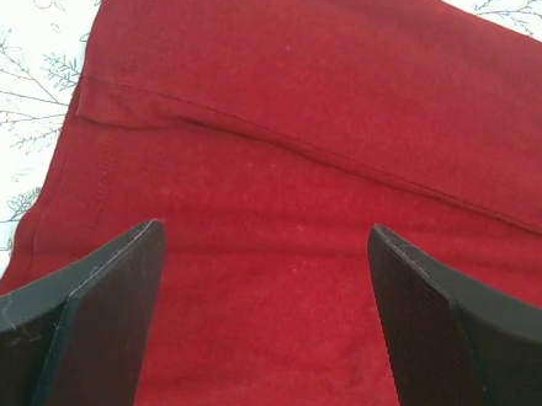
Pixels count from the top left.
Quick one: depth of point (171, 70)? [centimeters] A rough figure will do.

24cm

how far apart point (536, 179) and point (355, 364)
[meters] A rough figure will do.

0.15m

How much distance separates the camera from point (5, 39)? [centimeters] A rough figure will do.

23cm

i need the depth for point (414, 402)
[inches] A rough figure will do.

4in

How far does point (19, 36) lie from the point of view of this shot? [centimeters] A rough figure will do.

23cm

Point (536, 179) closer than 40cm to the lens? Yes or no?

yes

